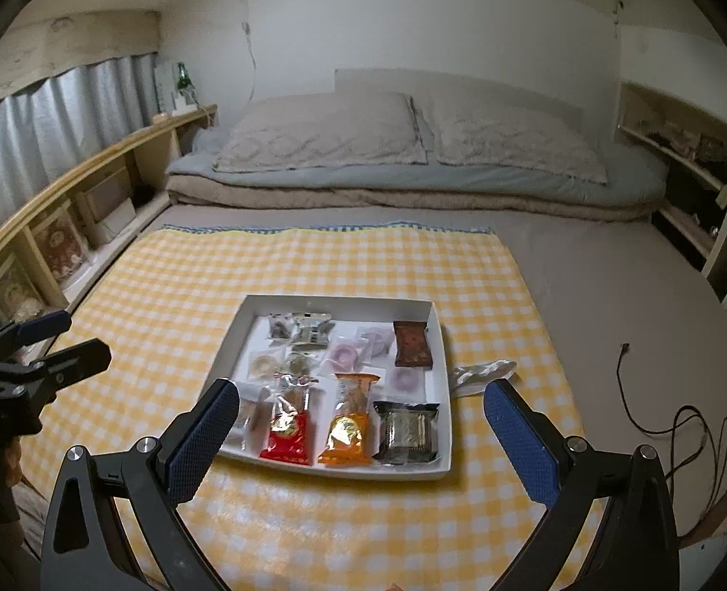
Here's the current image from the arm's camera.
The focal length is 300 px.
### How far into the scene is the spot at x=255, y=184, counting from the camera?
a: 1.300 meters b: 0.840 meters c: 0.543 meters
b

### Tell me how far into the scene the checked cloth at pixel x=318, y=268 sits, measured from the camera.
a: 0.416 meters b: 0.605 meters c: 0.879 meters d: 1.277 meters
b

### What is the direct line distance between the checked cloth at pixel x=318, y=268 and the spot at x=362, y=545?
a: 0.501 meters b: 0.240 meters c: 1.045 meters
a

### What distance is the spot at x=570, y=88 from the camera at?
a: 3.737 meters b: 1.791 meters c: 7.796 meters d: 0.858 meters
d

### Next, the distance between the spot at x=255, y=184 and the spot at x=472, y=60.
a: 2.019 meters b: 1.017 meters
b

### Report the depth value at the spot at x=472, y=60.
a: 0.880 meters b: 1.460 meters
a

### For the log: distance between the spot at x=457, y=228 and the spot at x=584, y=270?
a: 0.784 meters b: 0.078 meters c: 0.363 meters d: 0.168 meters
c

